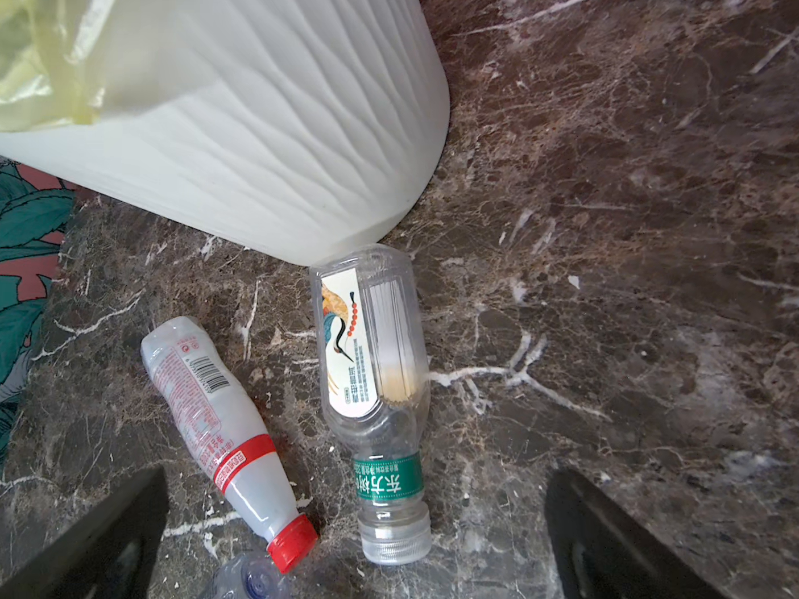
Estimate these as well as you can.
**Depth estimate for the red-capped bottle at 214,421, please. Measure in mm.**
277 mm

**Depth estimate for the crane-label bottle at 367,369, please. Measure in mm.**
211 mm

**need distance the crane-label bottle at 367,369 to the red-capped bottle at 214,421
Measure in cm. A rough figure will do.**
14 cm

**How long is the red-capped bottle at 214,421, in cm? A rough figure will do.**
20 cm

